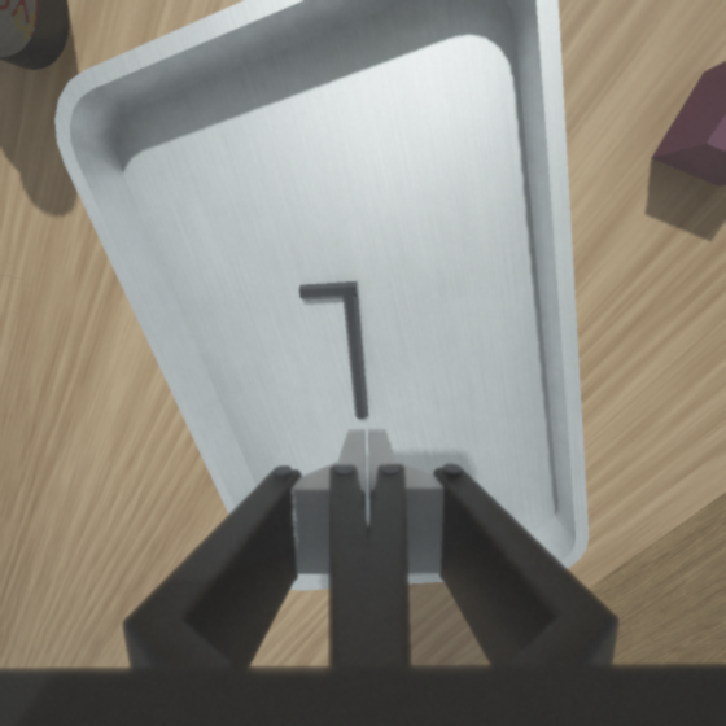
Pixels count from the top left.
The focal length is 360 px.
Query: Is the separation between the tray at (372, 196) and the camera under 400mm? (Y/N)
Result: Y
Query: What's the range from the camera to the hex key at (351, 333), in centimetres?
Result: The hex key at (351, 333) sits about 19.0cm away.
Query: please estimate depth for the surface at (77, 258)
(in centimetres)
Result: Close to 20.6cm.
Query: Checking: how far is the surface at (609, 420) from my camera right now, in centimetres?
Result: Looks like 20.0cm.
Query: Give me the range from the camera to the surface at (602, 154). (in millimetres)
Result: Looks like 157mm.
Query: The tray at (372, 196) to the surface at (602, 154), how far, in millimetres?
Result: The distance is about 101mm.
